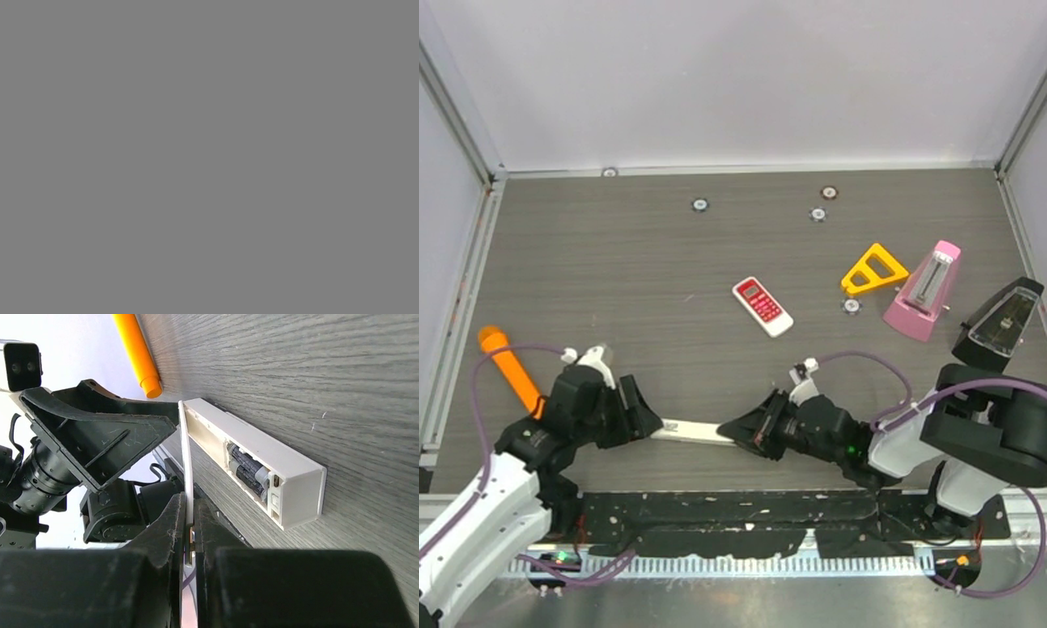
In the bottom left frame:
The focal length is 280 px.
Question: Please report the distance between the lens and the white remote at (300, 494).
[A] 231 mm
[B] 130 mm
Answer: B

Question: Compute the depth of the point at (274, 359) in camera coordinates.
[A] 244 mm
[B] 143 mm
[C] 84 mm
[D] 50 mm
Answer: B

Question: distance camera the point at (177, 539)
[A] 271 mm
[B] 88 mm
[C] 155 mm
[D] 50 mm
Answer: B

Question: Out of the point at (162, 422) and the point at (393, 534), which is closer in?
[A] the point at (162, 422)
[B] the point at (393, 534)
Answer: B

